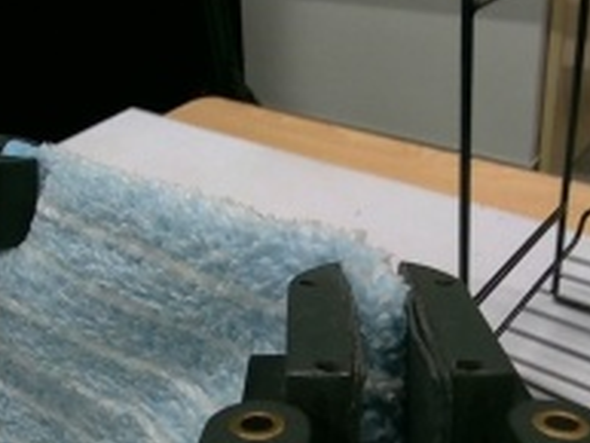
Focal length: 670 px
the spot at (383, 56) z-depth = 174 centimeters
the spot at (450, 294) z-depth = 10 centimeters
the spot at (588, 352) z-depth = 34 centimeters
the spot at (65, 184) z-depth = 17 centimeters
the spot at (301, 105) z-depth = 201 centimeters
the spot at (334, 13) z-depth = 178 centimeters
